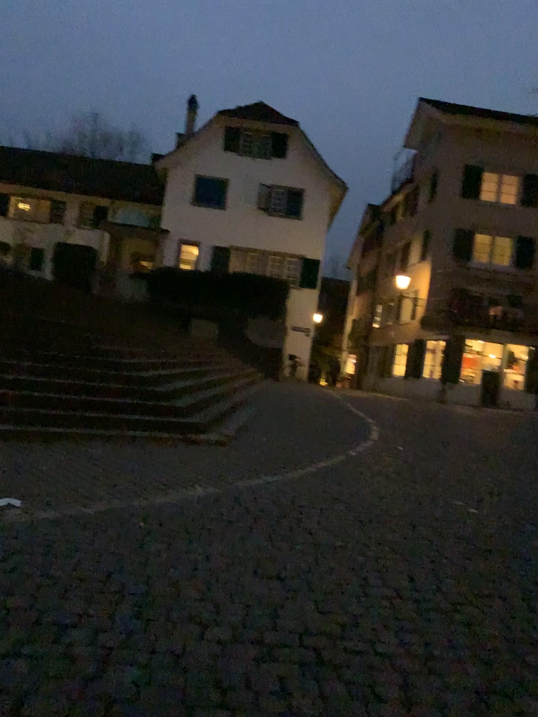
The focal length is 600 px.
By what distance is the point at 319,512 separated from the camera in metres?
4.90

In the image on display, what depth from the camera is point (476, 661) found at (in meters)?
2.67

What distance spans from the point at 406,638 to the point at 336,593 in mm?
527

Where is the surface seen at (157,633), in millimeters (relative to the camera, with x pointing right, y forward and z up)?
(-484, 2596, -1232)

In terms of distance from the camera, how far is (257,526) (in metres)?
4.38

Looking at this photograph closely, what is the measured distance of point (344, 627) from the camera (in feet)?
9.40

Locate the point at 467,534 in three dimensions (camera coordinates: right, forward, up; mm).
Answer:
(1561, 4648, -1440)

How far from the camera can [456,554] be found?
13.7 ft

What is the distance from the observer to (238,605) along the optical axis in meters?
2.97

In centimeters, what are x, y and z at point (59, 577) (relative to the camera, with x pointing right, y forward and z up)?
(-108, 307, -117)

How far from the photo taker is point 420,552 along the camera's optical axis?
4160 mm

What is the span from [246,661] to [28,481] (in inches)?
119

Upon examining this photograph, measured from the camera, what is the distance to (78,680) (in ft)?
7.11

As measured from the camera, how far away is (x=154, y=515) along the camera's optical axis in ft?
14.4
